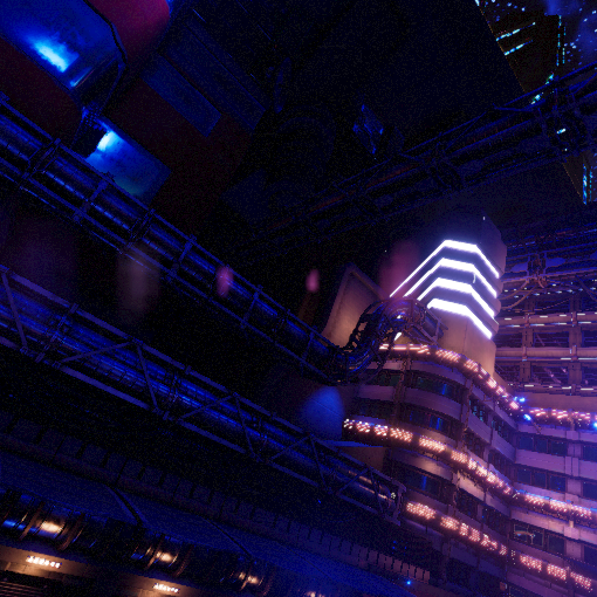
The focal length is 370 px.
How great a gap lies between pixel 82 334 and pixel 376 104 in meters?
68.9

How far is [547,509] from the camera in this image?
112 ft

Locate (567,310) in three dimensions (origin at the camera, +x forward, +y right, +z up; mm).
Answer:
(49475, 33550, -1396)

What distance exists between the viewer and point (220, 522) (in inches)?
659

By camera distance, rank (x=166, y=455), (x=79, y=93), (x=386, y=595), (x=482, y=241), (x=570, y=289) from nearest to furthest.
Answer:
1. (x=166, y=455)
2. (x=386, y=595)
3. (x=79, y=93)
4. (x=482, y=241)
5. (x=570, y=289)

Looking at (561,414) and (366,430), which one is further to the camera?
(561,414)

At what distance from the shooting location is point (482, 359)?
3761cm

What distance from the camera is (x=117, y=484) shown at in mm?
14516

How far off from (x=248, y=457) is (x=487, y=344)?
2934cm

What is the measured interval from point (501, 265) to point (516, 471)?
21019mm

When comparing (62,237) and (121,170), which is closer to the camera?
(62,237)

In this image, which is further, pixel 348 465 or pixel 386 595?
pixel 348 465

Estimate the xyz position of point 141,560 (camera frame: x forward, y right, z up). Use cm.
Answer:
(1535, -643, -1059)

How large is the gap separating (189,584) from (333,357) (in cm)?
1453

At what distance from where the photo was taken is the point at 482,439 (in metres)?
34.4

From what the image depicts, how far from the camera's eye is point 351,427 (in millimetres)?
35086

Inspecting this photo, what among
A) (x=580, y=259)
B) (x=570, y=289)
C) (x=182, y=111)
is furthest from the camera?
(x=570, y=289)

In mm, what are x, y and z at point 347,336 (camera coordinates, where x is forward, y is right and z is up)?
(37703, 4693, -3682)

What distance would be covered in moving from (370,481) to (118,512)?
648 inches

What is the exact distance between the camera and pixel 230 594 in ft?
56.7

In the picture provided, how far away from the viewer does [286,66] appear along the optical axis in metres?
40.0

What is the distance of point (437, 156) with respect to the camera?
62.0 ft

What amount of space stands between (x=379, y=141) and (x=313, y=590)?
6727cm
